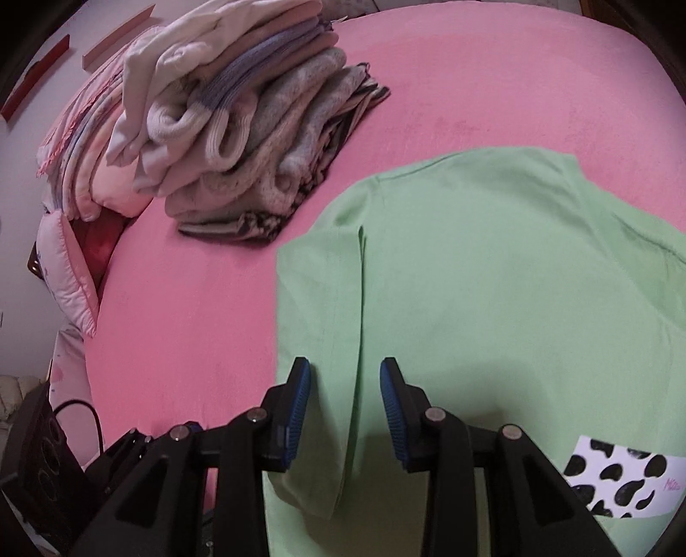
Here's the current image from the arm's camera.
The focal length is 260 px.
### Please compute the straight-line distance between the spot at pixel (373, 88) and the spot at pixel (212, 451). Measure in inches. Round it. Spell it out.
thirteen inches

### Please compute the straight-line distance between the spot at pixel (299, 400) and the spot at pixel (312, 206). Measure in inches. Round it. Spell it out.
seven inches

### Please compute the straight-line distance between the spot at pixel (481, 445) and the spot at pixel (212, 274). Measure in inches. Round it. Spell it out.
eleven inches

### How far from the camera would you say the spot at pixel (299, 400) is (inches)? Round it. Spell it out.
four inches

